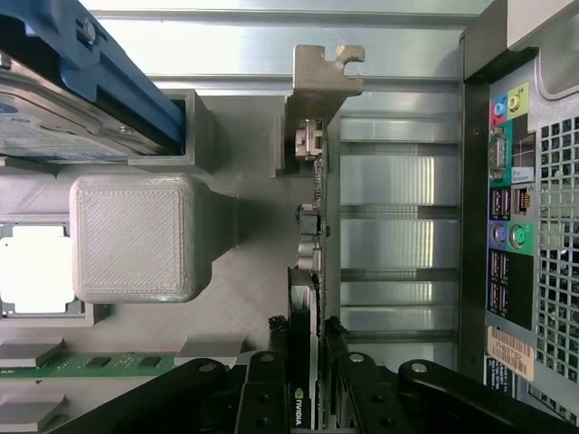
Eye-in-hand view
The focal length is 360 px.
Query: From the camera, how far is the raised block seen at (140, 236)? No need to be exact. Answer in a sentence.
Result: From the lens, the raised block seen at (140, 236) is about 8 cm away.
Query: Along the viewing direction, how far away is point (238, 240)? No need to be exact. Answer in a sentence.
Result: The distance between the lens and point (238, 240) is 22 cm.
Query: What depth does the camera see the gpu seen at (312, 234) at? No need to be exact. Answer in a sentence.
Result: The distance from the camera to the gpu seen at (312, 234) is 15 cm.
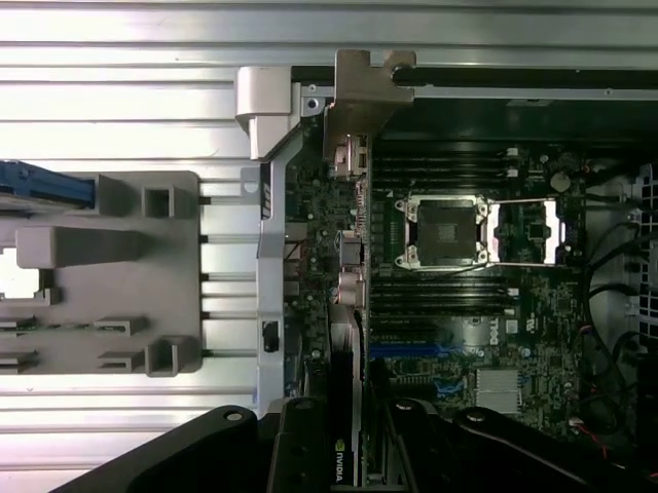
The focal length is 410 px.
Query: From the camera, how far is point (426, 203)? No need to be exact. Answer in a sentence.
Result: From the lens, point (426, 203) is about 40 cm away.
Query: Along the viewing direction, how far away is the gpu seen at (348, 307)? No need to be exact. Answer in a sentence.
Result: The distance between the lens and the gpu seen at (348, 307) is 15 cm.
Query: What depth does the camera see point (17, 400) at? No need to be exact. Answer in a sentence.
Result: The distance from the camera to point (17, 400) is 42 cm.
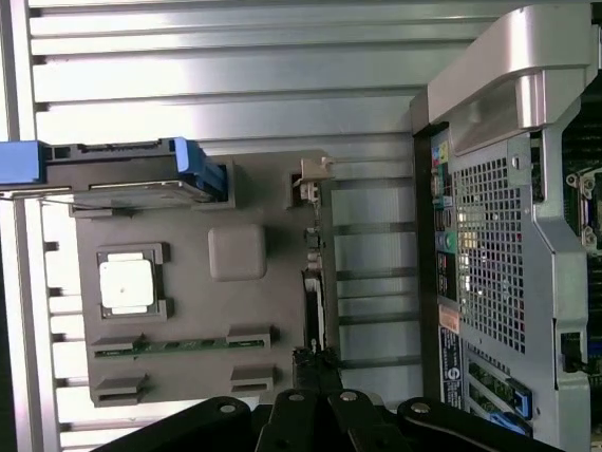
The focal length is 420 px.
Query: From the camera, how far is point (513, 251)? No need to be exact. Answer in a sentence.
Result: From the lens, point (513, 251) is about 24 cm away.
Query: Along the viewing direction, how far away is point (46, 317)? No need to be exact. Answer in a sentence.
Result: The distance between the lens and point (46, 317) is 35 cm.
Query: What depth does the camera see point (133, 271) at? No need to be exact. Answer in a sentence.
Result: The distance from the camera to point (133, 271) is 34 cm.
